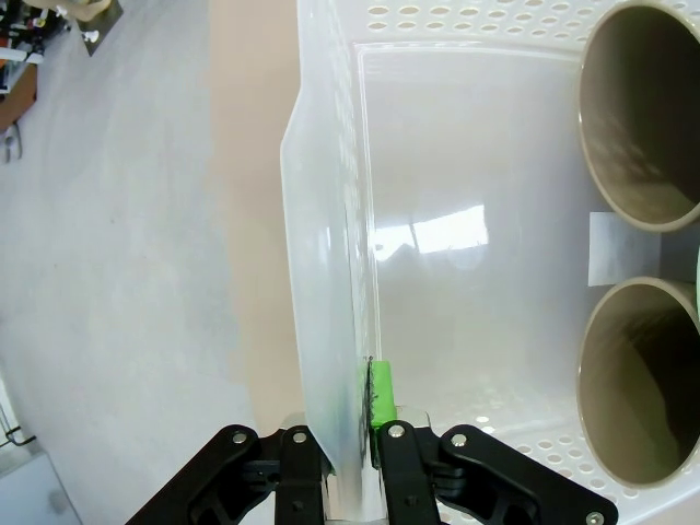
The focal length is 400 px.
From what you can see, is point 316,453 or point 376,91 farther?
point 376,91

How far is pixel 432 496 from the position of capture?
0.256 ft

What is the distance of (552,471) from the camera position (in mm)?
80

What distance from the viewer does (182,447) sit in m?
1.559

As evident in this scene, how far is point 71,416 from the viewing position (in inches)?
73.68

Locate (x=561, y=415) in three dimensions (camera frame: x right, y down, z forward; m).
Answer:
(0.137, 0.095, 0.218)

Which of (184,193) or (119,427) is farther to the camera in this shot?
(119,427)

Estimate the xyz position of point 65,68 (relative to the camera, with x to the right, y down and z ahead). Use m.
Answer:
(-1.463, -1.028, 1.473)

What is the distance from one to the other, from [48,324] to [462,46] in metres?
2.412

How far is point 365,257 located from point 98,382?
203.8 centimetres

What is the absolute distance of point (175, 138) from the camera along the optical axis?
129.6 centimetres

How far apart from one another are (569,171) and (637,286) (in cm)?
7.9

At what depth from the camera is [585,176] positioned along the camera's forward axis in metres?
0.197

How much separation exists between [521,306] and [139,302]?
1588 millimetres

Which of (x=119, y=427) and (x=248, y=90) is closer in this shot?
(x=248, y=90)

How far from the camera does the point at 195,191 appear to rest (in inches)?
50.98

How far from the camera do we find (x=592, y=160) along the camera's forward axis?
0.513ft
